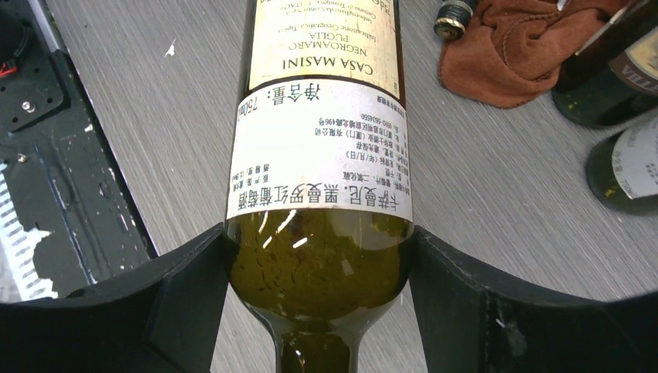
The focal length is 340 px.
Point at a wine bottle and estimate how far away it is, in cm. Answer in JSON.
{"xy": [622, 159], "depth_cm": 24.7}
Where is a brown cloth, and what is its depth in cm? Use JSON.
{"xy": [499, 65], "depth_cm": 28.6}
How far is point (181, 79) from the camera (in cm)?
34.4
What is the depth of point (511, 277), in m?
0.087
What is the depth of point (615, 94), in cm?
24.5
